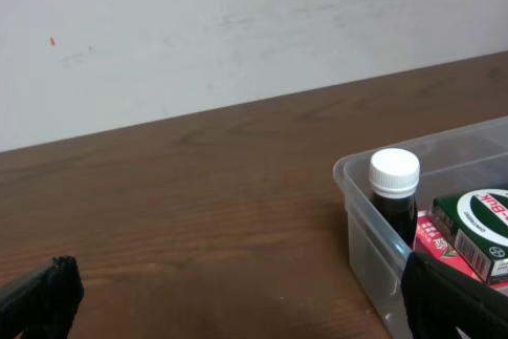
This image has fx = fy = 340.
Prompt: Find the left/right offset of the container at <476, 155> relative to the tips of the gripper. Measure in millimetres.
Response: right by 198mm

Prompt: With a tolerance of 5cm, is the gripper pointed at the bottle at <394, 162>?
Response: no

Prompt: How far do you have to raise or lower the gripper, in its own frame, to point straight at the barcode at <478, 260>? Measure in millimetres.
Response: down by 86mm

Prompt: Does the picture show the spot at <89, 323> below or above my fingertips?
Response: below

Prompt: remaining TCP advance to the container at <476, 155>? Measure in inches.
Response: 6.9in

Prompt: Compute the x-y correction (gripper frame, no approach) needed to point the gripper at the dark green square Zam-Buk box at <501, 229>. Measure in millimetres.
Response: right by 175mm and down by 70mm

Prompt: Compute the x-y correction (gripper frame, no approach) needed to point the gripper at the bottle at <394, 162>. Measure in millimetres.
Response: right by 103mm and down by 29mm

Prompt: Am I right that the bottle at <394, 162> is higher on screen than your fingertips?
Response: yes

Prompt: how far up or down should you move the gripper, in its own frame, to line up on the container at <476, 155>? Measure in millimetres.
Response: down by 52mm

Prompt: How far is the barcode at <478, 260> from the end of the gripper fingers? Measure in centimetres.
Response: 20.3cm

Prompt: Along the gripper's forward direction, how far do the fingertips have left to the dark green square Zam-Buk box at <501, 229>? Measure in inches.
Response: 4.1in

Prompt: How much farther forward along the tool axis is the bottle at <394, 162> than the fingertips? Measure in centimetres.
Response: 12.0cm

